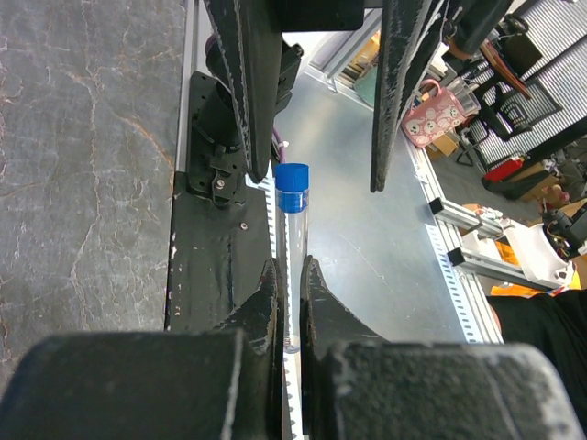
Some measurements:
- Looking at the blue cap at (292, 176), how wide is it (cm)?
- About 1.2 cm across.
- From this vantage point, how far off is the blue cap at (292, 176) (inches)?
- It's roughly 5.1 in from the lens.
